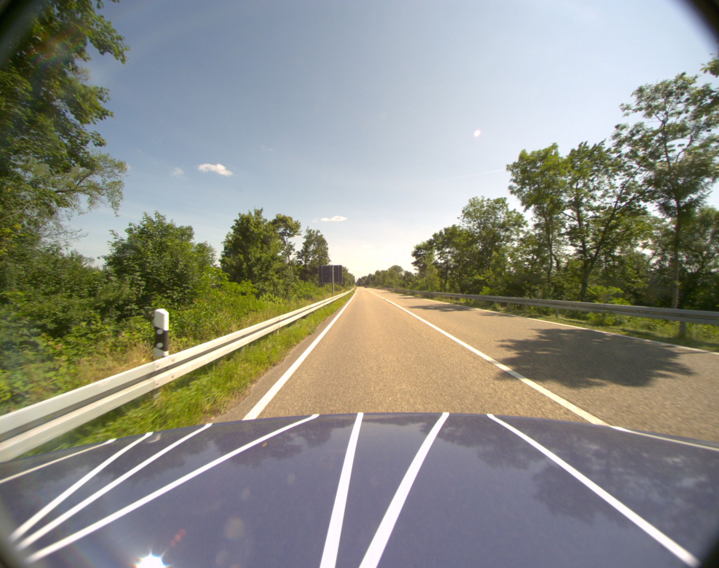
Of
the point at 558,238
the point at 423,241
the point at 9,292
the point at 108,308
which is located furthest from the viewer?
the point at 423,241

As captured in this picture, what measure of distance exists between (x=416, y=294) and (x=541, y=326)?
2687 centimetres

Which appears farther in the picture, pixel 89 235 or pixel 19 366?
pixel 89 235

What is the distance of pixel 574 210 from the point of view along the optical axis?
18907mm

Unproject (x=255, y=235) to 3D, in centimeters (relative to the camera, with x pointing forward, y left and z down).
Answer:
(2249, 935, -457)

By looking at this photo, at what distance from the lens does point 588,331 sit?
8.13m

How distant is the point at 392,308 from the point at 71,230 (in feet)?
103

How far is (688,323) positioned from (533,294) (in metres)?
10.5

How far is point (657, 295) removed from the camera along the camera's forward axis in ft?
83.8

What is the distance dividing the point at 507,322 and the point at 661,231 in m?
27.5

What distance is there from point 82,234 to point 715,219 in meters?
59.4

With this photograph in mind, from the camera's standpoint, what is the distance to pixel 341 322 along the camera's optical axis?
38.2 ft

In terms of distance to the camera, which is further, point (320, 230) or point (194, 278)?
point (320, 230)

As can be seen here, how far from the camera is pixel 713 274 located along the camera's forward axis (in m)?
21.7

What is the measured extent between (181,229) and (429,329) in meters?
22.5

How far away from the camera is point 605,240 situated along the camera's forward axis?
17.5 meters

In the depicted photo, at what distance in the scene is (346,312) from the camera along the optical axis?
1573 centimetres

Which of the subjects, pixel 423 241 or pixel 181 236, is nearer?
pixel 181 236

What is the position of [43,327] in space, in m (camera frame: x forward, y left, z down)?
(6.51, 8.18, 1.06)

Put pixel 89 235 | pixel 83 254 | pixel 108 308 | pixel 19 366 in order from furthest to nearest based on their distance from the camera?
1. pixel 83 254
2. pixel 89 235
3. pixel 108 308
4. pixel 19 366

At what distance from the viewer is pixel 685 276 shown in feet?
92.7

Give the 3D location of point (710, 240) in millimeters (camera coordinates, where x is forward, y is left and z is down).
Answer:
(23254, -32239, -4248)

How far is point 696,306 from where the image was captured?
2207cm
